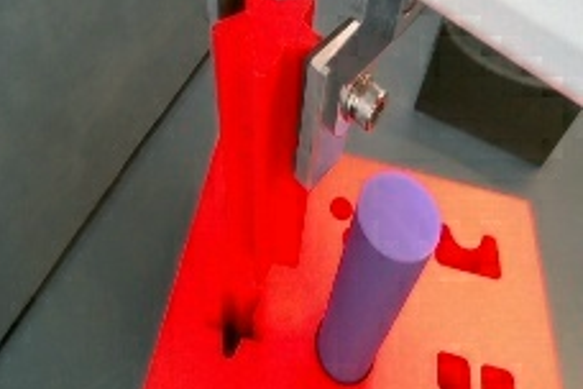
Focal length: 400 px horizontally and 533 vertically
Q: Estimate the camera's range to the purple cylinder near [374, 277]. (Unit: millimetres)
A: 156 millimetres
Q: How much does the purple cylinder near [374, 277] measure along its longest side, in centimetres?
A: 9.9 centimetres
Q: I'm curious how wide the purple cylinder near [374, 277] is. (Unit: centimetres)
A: 3.0 centimetres
